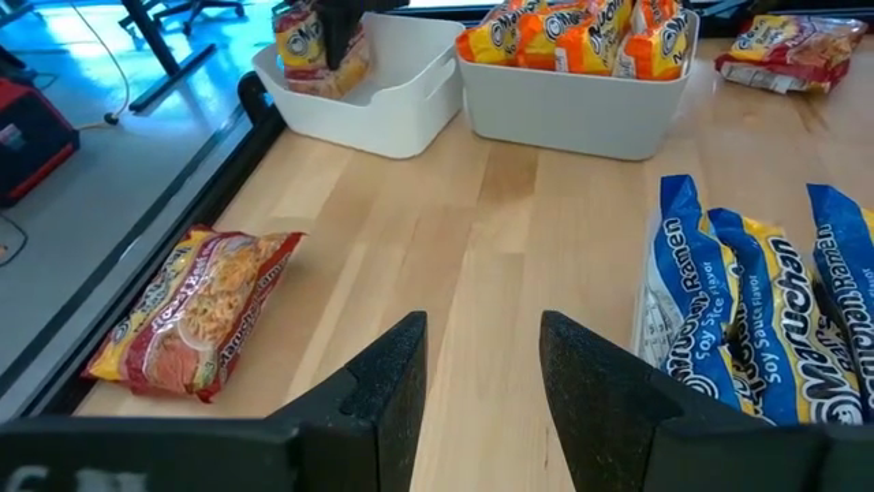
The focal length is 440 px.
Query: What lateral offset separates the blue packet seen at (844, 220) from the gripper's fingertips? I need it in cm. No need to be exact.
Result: Looks like 18 cm to the right.
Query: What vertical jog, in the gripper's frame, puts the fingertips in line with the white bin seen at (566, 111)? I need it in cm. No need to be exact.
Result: The gripper should go 4 cm up.
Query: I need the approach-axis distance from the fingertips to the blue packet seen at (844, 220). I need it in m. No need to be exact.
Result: 0.10 m along the approach axis.
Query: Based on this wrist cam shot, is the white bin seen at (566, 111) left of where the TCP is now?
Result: no
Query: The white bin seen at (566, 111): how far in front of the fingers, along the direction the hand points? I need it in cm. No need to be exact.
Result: 30 cm from the fingertips.
